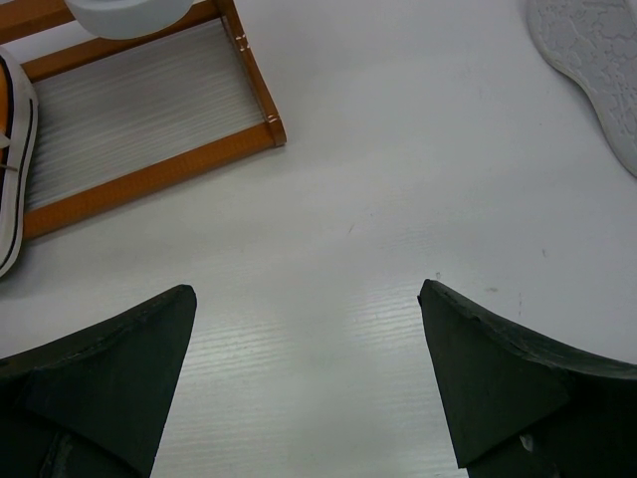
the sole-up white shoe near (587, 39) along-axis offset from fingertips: 27.4 centimetres
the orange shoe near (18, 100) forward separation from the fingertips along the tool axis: 23.8 centimetres
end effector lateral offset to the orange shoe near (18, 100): 26.2 centimetres left
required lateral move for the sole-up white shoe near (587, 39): right
